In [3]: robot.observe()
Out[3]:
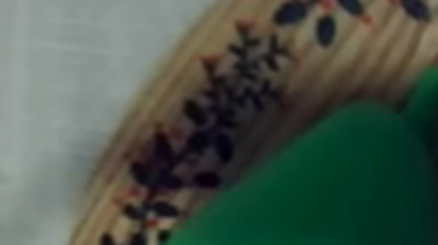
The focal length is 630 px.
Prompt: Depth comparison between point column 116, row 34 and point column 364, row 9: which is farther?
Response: point column 116, row 34

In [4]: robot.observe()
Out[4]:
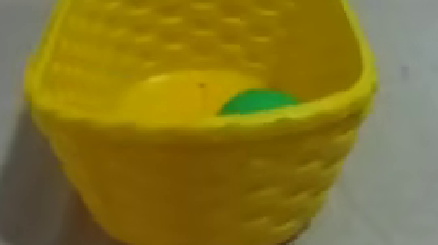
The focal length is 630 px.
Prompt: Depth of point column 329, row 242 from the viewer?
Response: about 14.9 in

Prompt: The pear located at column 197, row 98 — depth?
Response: about 19.8 in

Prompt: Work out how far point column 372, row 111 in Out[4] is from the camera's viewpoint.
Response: about 19.2 in

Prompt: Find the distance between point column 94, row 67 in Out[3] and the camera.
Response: about 7.9 in

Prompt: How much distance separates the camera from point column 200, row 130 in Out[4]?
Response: about 11.5 in

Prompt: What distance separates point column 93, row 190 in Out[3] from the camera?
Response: about 7.6 in

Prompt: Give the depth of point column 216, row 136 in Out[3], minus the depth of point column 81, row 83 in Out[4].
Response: -10.1 in

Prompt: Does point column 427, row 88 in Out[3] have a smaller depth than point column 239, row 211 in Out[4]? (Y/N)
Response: Y

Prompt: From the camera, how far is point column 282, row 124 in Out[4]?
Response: about 11.8 in

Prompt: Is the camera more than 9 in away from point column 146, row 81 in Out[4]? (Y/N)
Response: Y

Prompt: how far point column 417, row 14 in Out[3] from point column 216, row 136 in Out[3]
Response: about 2.5 in

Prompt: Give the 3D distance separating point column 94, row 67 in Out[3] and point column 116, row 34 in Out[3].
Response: about 0.5 in

